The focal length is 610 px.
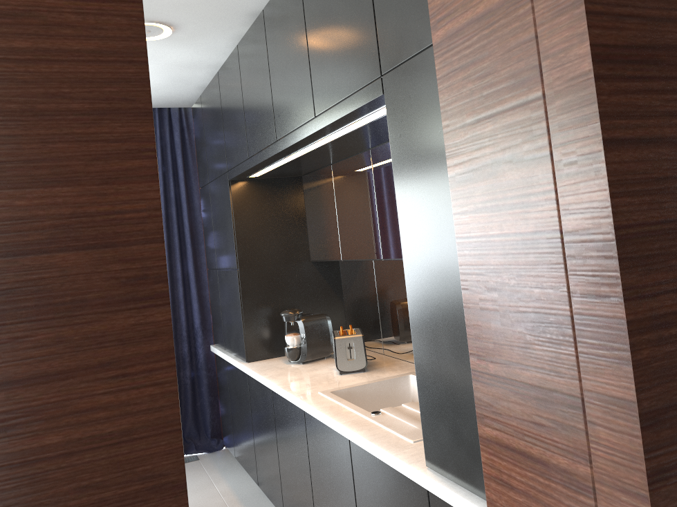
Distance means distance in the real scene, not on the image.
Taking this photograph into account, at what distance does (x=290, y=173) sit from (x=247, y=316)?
0.91 metres

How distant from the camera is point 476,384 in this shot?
4.27 feet

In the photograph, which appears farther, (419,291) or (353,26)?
(353,26)

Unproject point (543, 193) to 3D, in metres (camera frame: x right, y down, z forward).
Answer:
(0.35, -0.10, 1.05)

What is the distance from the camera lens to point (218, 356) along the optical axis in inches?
176

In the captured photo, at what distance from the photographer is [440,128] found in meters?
1.55

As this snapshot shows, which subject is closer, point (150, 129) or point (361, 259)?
point (150, 129)

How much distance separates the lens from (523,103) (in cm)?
107

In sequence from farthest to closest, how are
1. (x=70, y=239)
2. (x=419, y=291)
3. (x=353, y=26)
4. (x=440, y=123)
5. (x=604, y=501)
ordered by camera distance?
(x=353, y=26), (x=419, y=291), (x=440, y=123), (x=604, y=501), (x=70, y=239)

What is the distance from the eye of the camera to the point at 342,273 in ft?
12.9

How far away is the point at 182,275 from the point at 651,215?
3951mm

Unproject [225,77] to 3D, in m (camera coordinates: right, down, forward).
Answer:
(-0.67, -1.04, 3.53)

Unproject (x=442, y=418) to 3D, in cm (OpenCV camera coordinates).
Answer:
(29, 45, 172)

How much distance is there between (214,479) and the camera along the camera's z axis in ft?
13.2

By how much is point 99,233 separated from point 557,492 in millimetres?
910

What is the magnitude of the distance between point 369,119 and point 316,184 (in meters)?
1.50

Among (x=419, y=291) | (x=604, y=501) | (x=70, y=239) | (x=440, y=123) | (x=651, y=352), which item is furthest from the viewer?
(x=419, y=291)

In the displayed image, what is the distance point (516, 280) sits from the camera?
114cm

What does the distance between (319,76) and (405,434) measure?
1310 millimetres

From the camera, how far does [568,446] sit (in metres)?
1.08

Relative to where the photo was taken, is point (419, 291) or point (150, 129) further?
point (419, 291)

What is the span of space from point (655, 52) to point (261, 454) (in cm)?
315

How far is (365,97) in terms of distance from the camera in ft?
6.29
